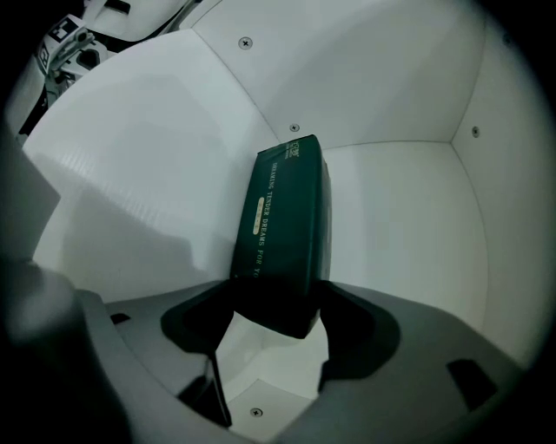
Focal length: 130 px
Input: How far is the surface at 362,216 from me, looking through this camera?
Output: The estimated depth of the surface at 362,216 from the camera is 5.5 inches.
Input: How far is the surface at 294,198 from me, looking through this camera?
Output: The estimated depth of the surface at 294,198 from the camera is 4.2 inches.
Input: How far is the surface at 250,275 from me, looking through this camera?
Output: The estimated depth of the surface at 250,275 from the camera is 4.1 inches.
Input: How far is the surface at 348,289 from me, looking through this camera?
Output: The estimated depth of the surface at 348,289 from the camera is 2.9 inches.
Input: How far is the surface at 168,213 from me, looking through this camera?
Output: The estimated depth of the surface at 168,213 from the camera is 2.9 inches.
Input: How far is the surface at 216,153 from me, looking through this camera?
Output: The estimated depth of the surface at 216,153 from the camera is 4.2 inches.
